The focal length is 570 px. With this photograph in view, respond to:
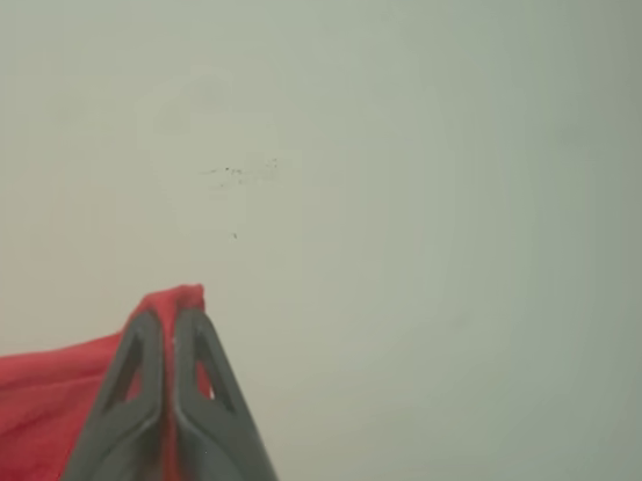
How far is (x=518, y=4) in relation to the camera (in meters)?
0.274

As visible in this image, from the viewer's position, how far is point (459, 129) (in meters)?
0.266

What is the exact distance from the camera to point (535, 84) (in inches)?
10.56

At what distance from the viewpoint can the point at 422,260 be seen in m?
0.253

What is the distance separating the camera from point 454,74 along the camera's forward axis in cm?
26.9
